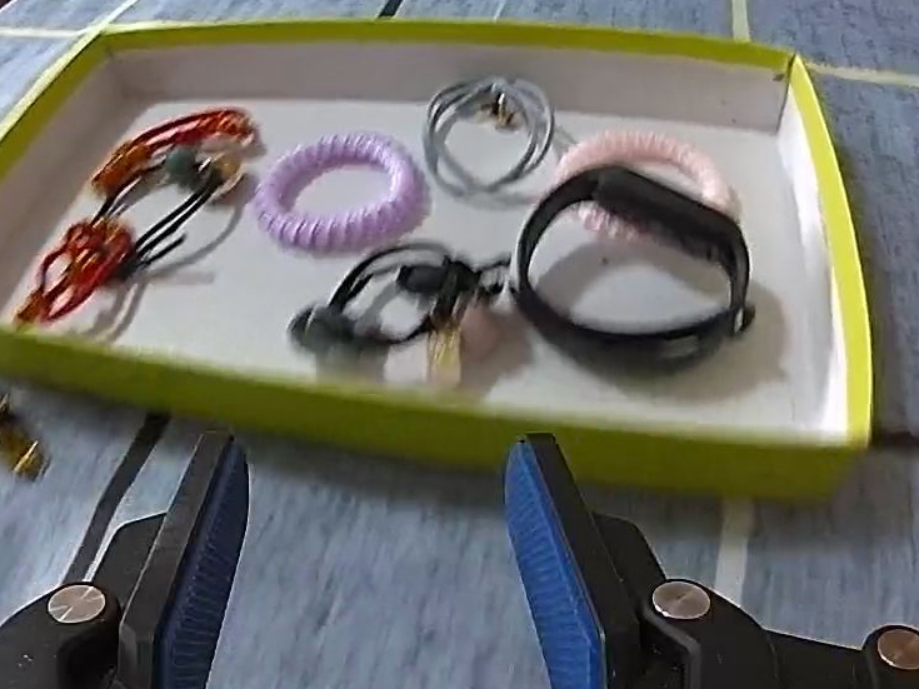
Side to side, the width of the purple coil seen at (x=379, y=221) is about 2.2 inches.
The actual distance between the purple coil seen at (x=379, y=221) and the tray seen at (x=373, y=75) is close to 2.9 inches.
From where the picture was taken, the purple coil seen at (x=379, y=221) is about 9.3 inches away.
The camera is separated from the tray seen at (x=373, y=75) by 11.2 inches.
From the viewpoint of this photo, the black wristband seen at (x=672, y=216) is 7.7 inches away.
